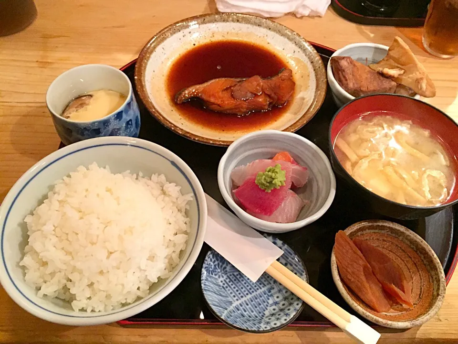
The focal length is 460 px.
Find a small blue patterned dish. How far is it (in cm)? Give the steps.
Position in the image: (250, 295)
Endpoints: (201, 286), (302, 301)
Size in the image = sqrt((302 - 201)^2 + (301 - 286)^2) = 102 px
Real size ≈ 7.8 cm
Distance = focal length * real size / size in the image = 460 * 7.8 / 102 = 35.2 cm
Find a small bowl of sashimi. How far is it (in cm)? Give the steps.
Position in the image: (276, 180)
Endpoints: (218, 167), (334, 195)
Size in the image = sqrt((334 - 218)^2 + (195 - 167)^2) = 119 px
Real size ≈ 10.0 cm
Distance = focal length * real size / size in the image = 460 * 10.0 / 119 = 38.7 cm
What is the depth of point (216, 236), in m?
0.365
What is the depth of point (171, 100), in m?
0.483
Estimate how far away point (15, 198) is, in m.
0.337
